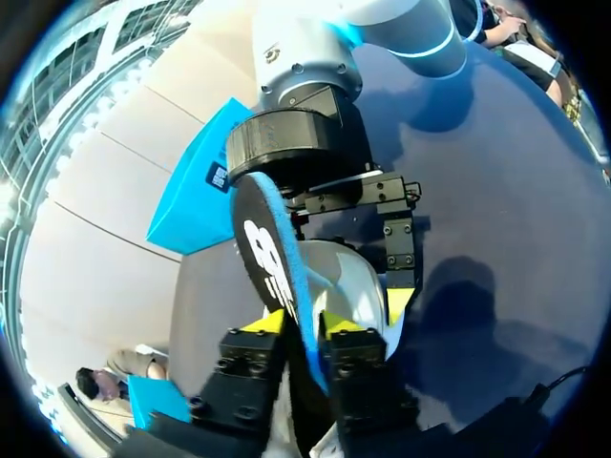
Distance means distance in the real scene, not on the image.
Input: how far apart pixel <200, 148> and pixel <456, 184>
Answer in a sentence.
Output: The distance is about 42.5 centimetres.
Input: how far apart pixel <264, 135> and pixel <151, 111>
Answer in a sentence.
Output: The distance is about 233.5 centimetres.
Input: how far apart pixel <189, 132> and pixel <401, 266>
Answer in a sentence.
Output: The distance is about 237.7 centimetres.
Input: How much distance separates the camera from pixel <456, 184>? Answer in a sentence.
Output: It's about 15.9 centimetres away.
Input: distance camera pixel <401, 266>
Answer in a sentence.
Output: That's 12.1 centimetres.
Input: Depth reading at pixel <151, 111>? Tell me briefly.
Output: Looks like 133.6 centimetres.
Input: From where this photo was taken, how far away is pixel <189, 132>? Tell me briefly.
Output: About 174.8 centimetres.
